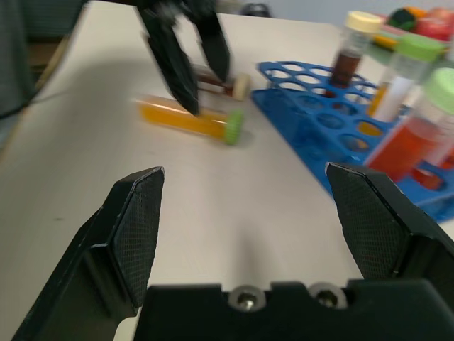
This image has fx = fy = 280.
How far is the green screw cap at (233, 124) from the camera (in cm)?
28.0
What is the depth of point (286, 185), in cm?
24.5
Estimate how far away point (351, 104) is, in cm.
28.9
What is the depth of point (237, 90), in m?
0.333
